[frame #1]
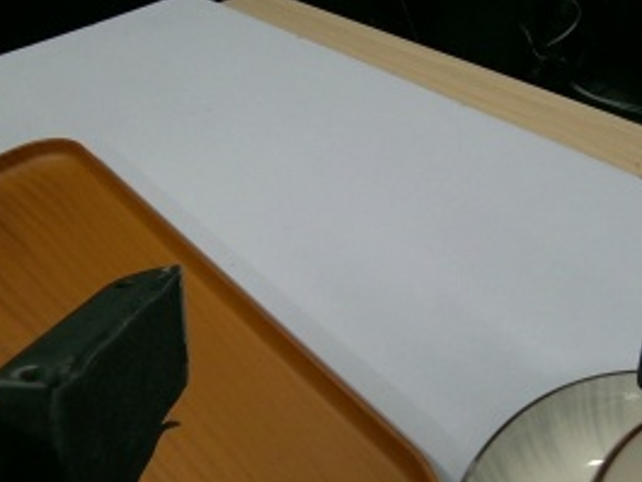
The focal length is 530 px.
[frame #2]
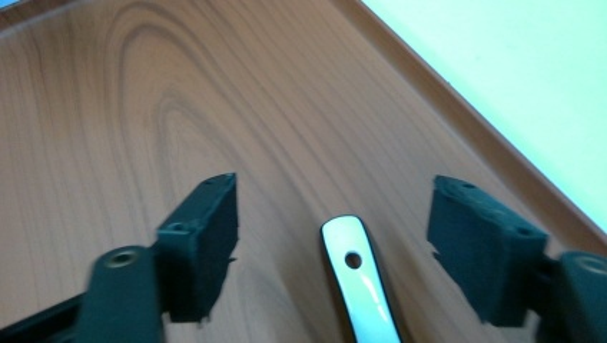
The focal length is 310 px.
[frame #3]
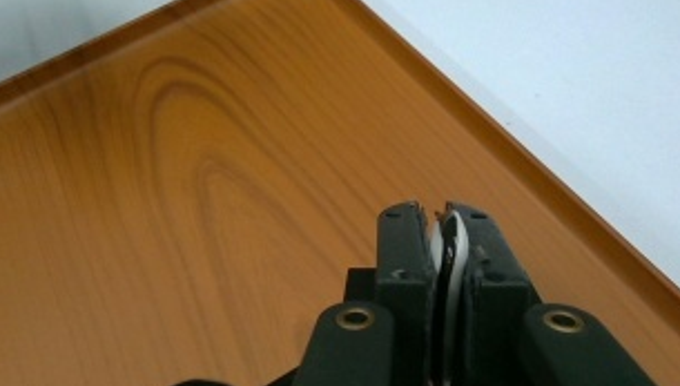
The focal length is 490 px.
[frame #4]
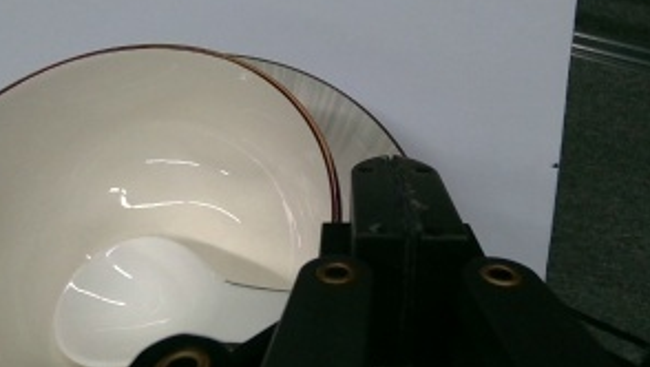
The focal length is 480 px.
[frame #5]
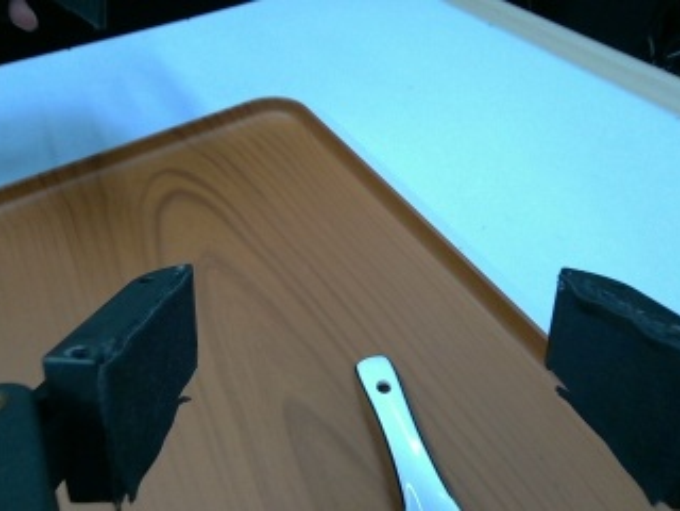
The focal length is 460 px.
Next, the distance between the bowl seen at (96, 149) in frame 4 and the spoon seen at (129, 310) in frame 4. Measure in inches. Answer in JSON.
{"value_in": 2.3}
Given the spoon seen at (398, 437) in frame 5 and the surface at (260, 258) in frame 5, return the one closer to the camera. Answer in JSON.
{"value": "spoon seen at (398, 437) in frame 5"}
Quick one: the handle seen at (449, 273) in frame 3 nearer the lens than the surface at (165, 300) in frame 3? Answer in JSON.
{"value": true}
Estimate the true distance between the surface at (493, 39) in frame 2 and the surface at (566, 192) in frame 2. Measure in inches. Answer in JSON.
{"value_in": 3.5}
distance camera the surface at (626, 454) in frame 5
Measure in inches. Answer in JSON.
{"value_in": 3.0}
